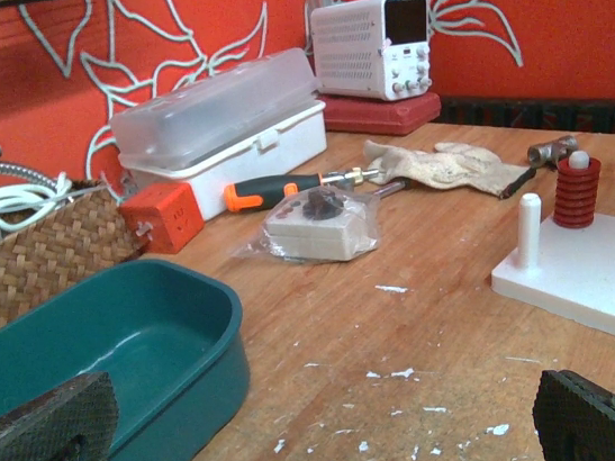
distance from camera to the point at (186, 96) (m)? 0.514 meters.
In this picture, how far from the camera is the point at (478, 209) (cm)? 43.4 centimeters.
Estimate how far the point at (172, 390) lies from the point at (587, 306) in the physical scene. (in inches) 10.1 inches.
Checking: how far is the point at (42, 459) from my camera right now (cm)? 7.3 centimeters.
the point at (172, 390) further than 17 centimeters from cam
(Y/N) Y.
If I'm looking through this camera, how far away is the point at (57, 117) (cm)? 57.1 centimeters.
